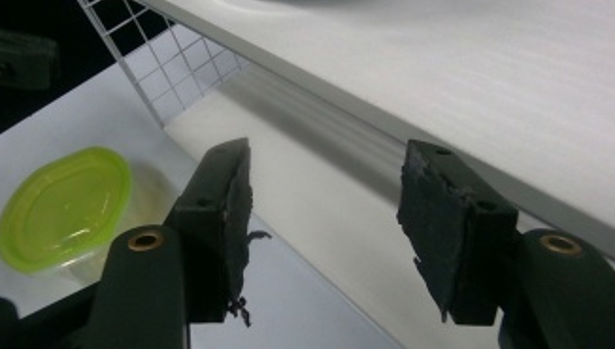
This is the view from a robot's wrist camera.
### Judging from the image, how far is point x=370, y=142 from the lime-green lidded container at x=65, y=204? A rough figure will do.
I get 24 cm.

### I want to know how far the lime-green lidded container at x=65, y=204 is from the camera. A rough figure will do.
The camera is 30 cm from the lime-green lidded container at x=65, y=204.

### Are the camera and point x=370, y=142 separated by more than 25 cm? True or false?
True

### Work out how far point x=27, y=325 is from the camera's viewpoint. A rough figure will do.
It's 6 cm away.

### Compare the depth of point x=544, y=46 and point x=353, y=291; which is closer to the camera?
Point x=544, y=46 is closer to the camera.

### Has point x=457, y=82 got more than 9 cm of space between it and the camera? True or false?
True

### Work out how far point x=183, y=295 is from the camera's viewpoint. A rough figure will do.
The camera is 6 cm from point x=183, y=295.

